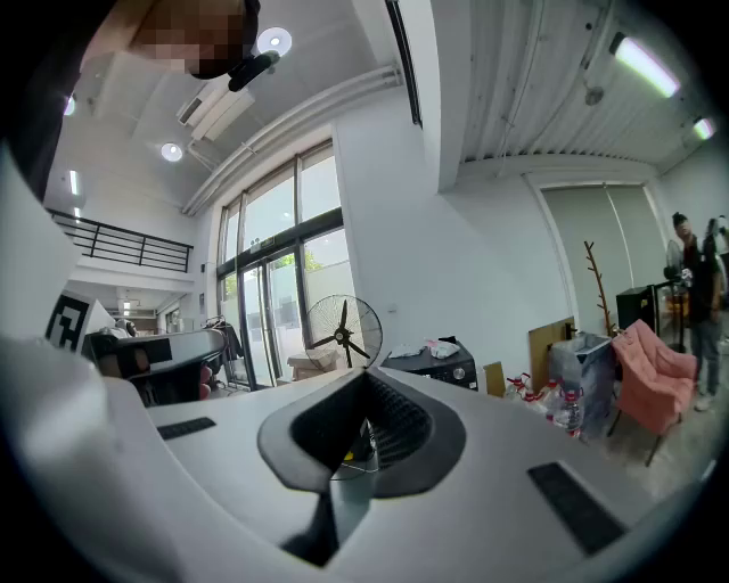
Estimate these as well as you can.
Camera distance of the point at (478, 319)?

Roughly 1.77 m.

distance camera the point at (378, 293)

Roughly 2.21 m.

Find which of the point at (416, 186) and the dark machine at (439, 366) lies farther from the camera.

The point at (416, 186).

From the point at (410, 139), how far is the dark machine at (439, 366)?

Roughly 3.18 m.

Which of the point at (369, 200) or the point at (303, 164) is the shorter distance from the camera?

The point at (369, 200).

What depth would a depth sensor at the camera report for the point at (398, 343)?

Roughly 2.07 m.

